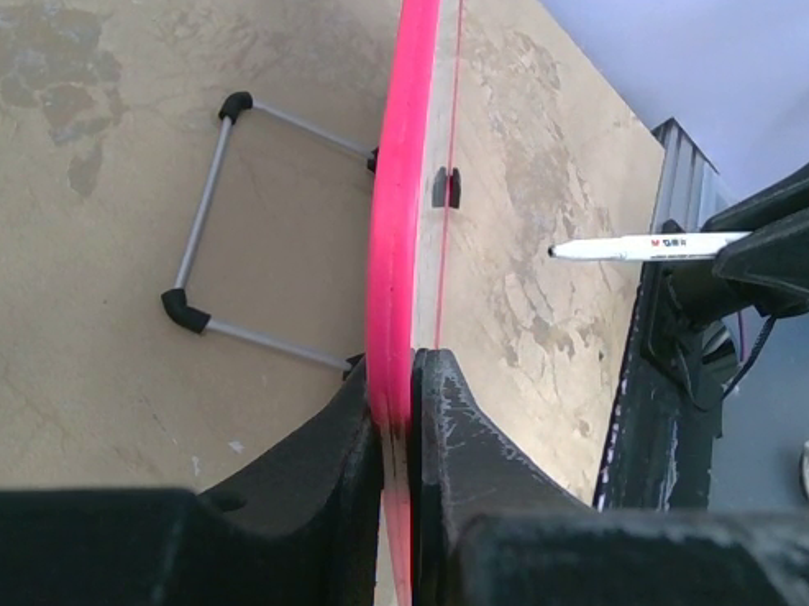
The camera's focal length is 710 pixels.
### How far left/right must the TCP travel to sit in line with the white marker at (640, 247)?
right 8.2 cm

### What's the range from the camera to the white marker at (640, 247)?
27.5 cm

